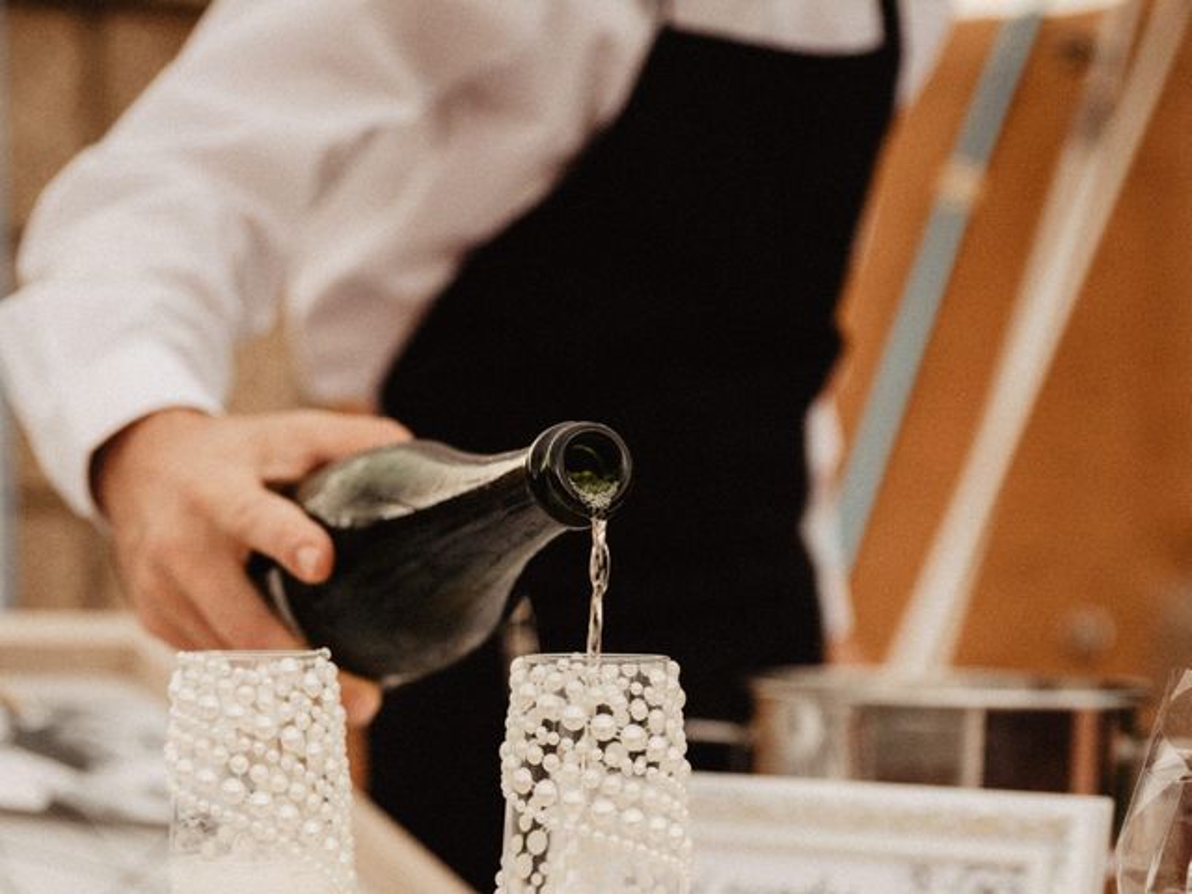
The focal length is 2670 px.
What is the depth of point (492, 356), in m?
1.077
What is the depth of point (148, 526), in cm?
83.6
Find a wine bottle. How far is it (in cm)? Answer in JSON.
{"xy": [438, 542], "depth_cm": 76.0}
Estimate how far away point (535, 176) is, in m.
1.062
